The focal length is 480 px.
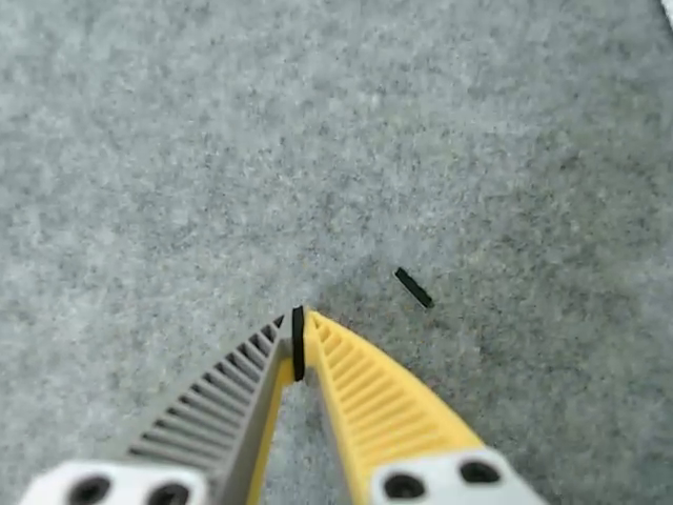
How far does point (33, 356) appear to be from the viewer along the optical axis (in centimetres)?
13.6

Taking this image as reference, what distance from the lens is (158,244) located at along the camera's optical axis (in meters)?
0.137

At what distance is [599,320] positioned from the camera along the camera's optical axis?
0.421 ft

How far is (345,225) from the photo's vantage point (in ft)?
0.441

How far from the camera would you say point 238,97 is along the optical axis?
14.0 cm

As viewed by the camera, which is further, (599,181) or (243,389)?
(599,181)

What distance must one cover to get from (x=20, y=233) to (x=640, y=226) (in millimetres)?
174

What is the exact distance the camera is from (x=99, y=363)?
0.442 feet

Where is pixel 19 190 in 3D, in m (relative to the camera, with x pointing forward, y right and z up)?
(0.141, -0.090, 0.017)

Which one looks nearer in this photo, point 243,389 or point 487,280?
point 243,389

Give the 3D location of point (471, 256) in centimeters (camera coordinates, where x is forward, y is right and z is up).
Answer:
(13.2, 4.0, -0.2)

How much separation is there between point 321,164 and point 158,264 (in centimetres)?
5.4

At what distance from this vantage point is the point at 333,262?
13.4 centimetres

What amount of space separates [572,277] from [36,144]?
0.158 m

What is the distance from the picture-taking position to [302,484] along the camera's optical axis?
0.423 ft

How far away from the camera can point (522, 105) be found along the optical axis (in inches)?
5.29

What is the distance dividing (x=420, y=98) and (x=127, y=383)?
11.5 centimetres

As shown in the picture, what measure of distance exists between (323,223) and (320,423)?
55 mm

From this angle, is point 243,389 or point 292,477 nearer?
point 243,389

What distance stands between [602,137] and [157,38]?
13.0cm

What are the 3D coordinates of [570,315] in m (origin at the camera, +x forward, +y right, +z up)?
(0.129, 0.066, -0.018)
